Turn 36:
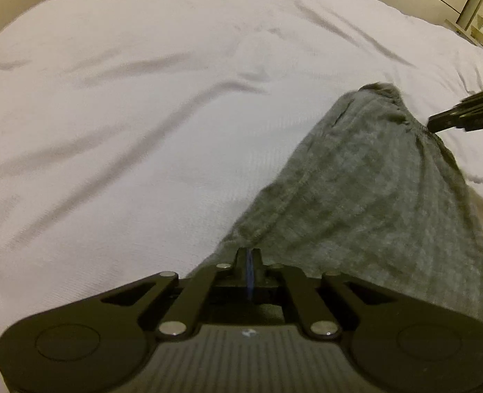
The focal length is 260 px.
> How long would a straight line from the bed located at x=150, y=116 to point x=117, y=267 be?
roughly 0.140 metres
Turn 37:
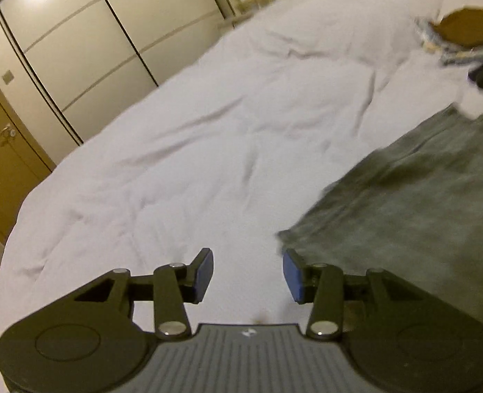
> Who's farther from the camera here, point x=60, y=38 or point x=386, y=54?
point x=60, y=38
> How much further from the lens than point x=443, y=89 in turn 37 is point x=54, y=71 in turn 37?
roughly 1.027 metres
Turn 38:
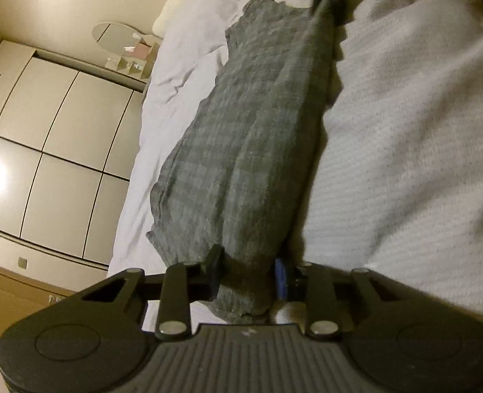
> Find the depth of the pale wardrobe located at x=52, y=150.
roughly 1.716 metres
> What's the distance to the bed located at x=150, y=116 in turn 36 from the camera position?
roughly 0.223 metres
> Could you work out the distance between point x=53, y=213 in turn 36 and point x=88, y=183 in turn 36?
roughly 0.038 metres
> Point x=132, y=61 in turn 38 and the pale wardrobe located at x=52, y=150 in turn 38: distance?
roughly 0.995 metres
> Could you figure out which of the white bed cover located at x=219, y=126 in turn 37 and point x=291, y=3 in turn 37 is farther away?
point x=291, y=3 in turn 37
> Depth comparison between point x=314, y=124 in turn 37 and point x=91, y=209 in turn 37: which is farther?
point x=91, y=209 in turn 37
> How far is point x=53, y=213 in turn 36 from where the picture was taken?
roughly 0.154 metres
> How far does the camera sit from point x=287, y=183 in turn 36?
roughly 0.191 metres
